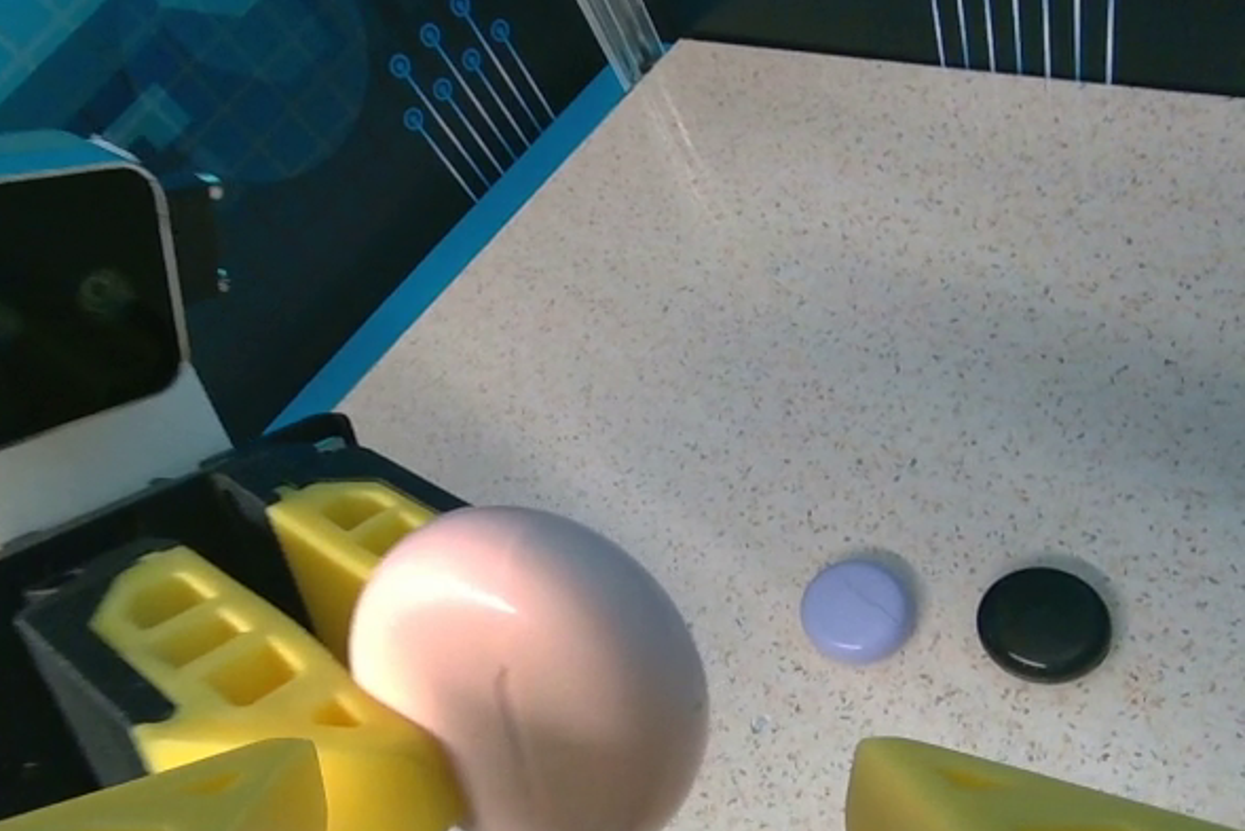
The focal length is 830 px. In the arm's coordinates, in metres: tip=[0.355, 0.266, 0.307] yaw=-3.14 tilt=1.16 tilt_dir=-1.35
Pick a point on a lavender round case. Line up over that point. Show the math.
Lavender round case: at (861, 607)
Going straight down, the gripper lands at: (601, 791)
Gap right in the picture ≈ 0.005 m
Gap up in the picture ≈ 0.149 m
Picture right, in the arm's axes = (cos(yaw), sin(yaw)) = (cos(-3.14), sin(-3.14)) = (-1.000, -0.002)
Picture up, in the arm's axes = (-sin(yaw), cos(yaw)) = (0.002, -1.000)
Move = gap right × picture right + gap up × picture up = 0.005 × (-1.000, -0.002) + 0.149 × (0.002, -1.000) = (-0.005, -0.149) m
Target = tip + move = (0.355, 0.266) + (-0.005, -0.149) = (0.350, 0.117) m
Distance to move = √((-0.005)² + (-0.149)²) = 0.149 m
Lined up before moving (within 0.02 m)? 0.149 ≥ 0.02, so no
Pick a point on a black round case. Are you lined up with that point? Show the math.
Black round case: at (1047, 620)
Going straight down, the gripper lands at: (601, 791)
Gap right in the picture ≈ 0.075 m
Gap up in the picture ≈ 0.126 m
Picture right, in the arm's axes = (cos(yaw), sin(yaw)) = (cos(-3.14), sin(-3.14)) = (-1.000, -0.002)
Picture up, in the arm's axes = (-sin(yaw), cos(yaw)) = (0.002, -1.000)
Move = gap right × picture right + gap up × picture up = 0.075 × (-1.000, -0.002) + 0.126 × (0.002, -1.000) = (-0.075, -0.126) m
Target = tip + move = (0.355, 0.266) + (-0.075, -0.126) = (0.280, 0.140) m
Distance to move = √((-0.075)² + (-0.126)²) = 0.147 m
Lined up (within 0.02 m)? 0.147 ≥ 0.02, so no
